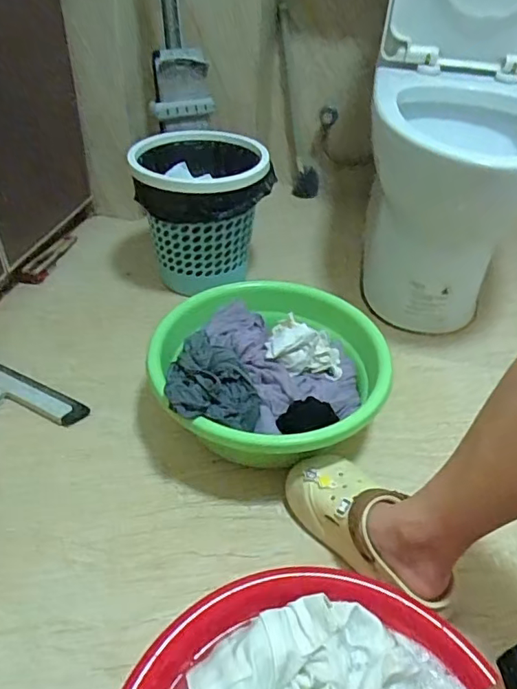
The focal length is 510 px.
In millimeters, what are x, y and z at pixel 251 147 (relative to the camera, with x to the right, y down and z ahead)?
(-14, -407, 1061)

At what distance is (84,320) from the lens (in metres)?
1.023

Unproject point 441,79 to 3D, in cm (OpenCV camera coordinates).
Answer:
(35.8, -51.8, 100.2)

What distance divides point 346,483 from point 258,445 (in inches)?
5.29

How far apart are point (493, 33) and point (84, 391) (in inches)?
39.10

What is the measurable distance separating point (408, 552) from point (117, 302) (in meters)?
0.751

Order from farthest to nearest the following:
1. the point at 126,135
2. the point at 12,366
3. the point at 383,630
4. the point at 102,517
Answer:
the point at 126,135 → the point at 12,366 → the point at 102,517 → the point at 383,630

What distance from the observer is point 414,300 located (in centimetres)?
99.0

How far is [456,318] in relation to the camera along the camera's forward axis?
102.1 centimetres

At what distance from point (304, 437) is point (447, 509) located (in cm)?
19.3

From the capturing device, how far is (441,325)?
102.3 cm

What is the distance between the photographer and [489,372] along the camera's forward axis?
3.112 ft

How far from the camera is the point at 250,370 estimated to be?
0.760 meters

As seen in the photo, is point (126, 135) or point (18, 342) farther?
point (126, 135)

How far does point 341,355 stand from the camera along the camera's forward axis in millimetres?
819

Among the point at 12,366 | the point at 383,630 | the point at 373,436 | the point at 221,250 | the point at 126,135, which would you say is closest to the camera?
the point at 383,630

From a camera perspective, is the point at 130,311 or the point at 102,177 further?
the point at 102,177

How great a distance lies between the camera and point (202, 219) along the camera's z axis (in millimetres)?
933

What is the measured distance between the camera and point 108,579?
2.093 feet

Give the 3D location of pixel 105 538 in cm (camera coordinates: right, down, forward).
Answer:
(-20.1, 25.6, 67.5)

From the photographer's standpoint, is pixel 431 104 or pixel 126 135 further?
pixel 126 135

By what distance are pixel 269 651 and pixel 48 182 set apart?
1059 millimetres

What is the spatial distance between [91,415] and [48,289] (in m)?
0.357
